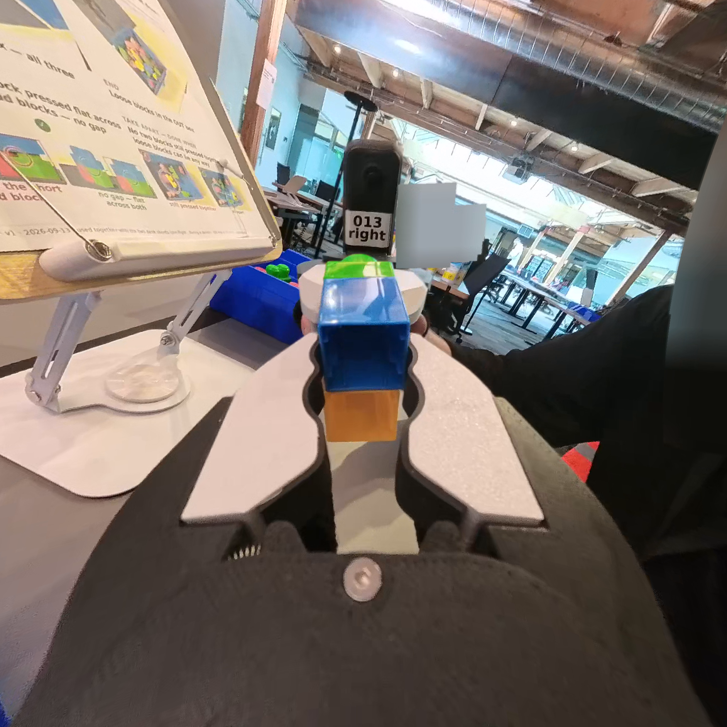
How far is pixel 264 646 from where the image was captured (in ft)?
0.139

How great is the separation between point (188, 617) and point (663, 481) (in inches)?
15.88

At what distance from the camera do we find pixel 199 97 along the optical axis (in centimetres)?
31.7

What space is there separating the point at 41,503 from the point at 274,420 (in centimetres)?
24.9

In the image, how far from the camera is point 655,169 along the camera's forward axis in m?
3.367

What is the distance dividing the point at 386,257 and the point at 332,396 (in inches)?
6.65

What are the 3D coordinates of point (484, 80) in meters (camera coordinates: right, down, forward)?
(1.320, -3.092, 3.382)

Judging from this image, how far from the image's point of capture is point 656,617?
0.048 m

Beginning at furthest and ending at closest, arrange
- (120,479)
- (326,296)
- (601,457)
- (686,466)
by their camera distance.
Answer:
(601,457), (686,466), (120,479), (326,296)

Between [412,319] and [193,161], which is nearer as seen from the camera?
[412,319]

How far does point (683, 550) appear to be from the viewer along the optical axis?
257 millimetres

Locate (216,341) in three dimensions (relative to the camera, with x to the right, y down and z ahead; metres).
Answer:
(-0.215, -0.033, 0.457)

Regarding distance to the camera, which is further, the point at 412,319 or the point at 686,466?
the point at 686,466

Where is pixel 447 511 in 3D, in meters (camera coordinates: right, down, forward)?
(0.018, 0.031, 0.065)

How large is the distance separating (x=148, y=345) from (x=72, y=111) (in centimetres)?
25.4

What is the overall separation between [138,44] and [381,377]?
36.5 centimetres

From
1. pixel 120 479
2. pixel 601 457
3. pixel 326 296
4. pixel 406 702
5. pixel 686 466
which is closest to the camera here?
pixel 406 702

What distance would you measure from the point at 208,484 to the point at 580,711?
2.71 inches

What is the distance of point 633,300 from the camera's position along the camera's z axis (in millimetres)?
370

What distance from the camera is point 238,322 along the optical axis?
53.2 centimetres

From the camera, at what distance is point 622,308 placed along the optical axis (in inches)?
14.77

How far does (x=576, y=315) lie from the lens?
3.786 m

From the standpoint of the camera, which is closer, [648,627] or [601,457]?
[648,627]
